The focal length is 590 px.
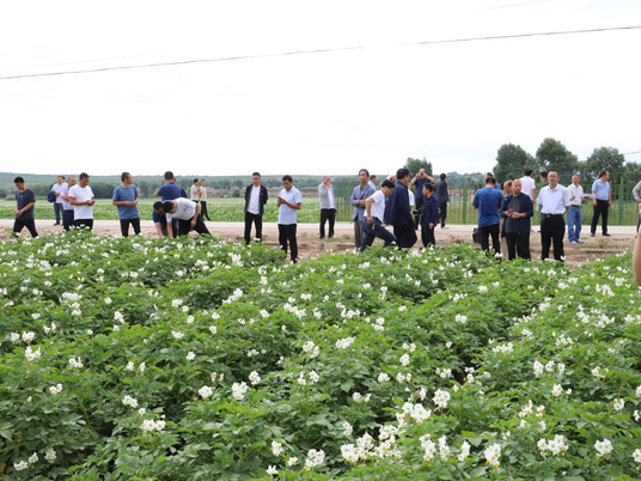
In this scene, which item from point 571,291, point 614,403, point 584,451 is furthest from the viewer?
point 571,291

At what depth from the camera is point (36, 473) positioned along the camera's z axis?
13.3 feet

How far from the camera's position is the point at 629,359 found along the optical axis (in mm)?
4687

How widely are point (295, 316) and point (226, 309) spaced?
817mm

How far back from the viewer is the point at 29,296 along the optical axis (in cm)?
859

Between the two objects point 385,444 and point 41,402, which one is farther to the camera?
point 41,402

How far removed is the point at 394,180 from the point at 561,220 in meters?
3.89

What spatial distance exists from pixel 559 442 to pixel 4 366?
3.96m

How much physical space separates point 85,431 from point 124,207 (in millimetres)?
12589

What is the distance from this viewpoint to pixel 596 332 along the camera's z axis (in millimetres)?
5443

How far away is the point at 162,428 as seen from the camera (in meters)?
3.79

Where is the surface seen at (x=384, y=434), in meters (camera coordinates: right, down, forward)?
(0.36, 1.08, 3.22)

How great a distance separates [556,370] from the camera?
4.44m

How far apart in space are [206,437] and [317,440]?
2.28ft

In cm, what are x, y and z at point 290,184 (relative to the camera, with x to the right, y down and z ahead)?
(-71, -132, 1409)

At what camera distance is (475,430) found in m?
3.49

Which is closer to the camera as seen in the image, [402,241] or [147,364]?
[147,364]

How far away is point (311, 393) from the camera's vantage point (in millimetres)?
4290

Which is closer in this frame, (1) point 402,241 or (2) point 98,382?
(2) point 98,382

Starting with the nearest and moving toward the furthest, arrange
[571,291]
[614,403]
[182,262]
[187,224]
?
[614,403] → [571,291] → [182,262] → [187,224]

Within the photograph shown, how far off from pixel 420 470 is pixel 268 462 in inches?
42.4

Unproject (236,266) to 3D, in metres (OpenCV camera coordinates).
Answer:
(-1.50, 0.47, 10.65)

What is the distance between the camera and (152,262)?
36.4 feet
